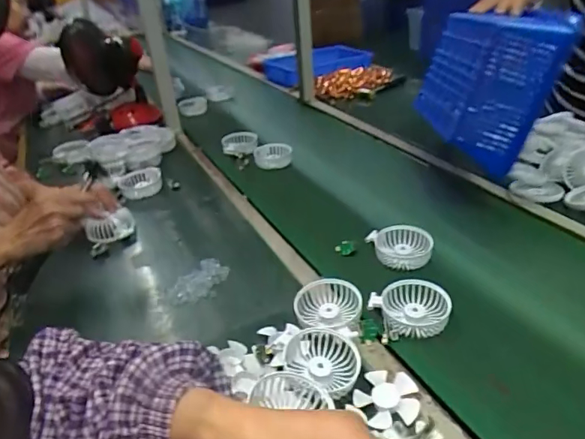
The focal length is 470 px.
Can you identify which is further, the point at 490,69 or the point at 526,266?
the point at 490,69

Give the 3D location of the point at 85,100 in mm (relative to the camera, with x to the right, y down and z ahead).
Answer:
(-723, -413, 1620)

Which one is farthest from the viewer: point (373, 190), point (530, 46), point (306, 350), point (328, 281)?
point (373, 190)

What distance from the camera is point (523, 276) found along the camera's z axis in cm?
66.6

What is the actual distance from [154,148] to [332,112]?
59.0 cm

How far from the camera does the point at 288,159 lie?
3.798ft

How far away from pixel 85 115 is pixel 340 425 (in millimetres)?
1669

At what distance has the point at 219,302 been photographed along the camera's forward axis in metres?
0.706

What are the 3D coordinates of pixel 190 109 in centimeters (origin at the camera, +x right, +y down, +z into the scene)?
(-35.4, -38.1, 160.8)

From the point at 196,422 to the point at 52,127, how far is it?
1.567 meters

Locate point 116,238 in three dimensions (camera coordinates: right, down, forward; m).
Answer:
(-0.334, 0.036, 0.883)

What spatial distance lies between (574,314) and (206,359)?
1.637 ft

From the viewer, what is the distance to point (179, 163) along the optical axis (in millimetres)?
1156

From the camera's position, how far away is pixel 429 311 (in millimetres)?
642

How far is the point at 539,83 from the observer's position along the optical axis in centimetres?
81.0

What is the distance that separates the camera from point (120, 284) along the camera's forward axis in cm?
83.6

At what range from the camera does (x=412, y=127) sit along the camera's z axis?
1.324 m

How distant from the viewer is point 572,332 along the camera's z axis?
598 mm

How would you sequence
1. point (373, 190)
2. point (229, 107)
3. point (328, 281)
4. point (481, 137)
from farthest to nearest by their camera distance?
1. point (229, 107)
2. point (373, 190)
3. point (481, 137)
4. point (328, 281)

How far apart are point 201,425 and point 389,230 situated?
570 mm

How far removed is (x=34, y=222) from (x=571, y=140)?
3.449 ft

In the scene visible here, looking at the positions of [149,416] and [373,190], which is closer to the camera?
[149,416]

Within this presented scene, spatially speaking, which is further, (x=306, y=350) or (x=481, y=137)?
(x=481, y=137)
